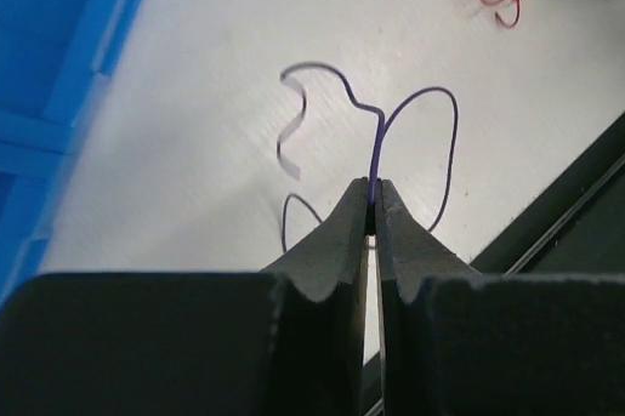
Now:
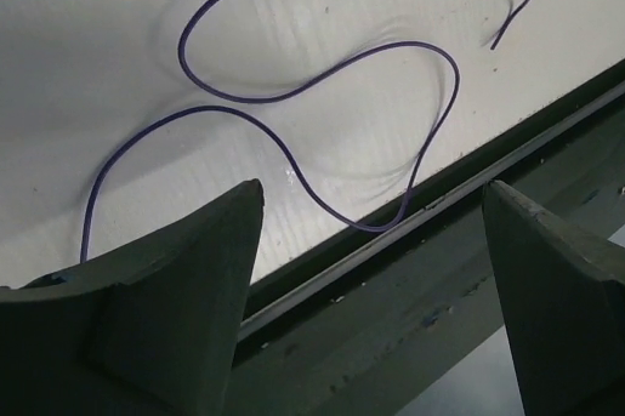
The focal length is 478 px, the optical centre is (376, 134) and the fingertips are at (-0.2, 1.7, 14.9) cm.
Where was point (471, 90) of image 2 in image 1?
[455, 213]
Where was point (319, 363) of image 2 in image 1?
out of view
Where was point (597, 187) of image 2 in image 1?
out of view
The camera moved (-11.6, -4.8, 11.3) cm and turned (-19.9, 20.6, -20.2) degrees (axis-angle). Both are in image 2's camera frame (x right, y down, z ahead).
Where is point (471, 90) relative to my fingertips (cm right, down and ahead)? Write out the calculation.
Same point in image 1: (455, 213)
Lens distortion: small
Corrected for the turn = (455, 213) rotated by (19.9, -20.6, 20.2) degrees = (280, 39)
Parallax in x = 280 - 471 = -191 px
Pixels from centre = 280 - 376 = -96 px
Depth = (focal length * move right - pixels from centre * move ahead) / parallax = (478 * (-11.6) - (-96) * 11.3) / (-191) = (-5544.8 - (-1084.8)) / (-191) = -4460 / (-191) = 23.4 cm
Right of the camera = (x - centre x) * depth / focal length = (471 - 376) * 23.4 / 478 = 4.7 cm
Down from the camera = (y - centre y) * depth / focal length = (90 - 134) * 23.4 / 478 = -2.2 cm
From the fingertips = (right, down, depth) - fingertips = (4.7, -2.2, 23.4) - (-0.2, 1.7, 14.9) = (4.9, -3.9, 8.5) cm
Between the fingers? no
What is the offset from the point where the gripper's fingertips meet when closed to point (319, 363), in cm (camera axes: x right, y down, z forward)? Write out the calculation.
Same point in image 1: out of view, so can't triangulate
Depth: about 24.5 cm
Right of the camera = (x - centre x) * depth / focal length = (319 - 376) * 24.5 / 478 = -2.9 cm
Down from the camera = (y - centre y) * depth / focal length = (363 - 134) * 24.5 / 478 = 11.7 cm
From the fingertips = (right, down, depth) - fingertips = (-2.9, 11.7, 24.5) - (-0.2, 1.7, 14.9) = (-2.7, 10.0, 9.6) cm
Between the fingers? no
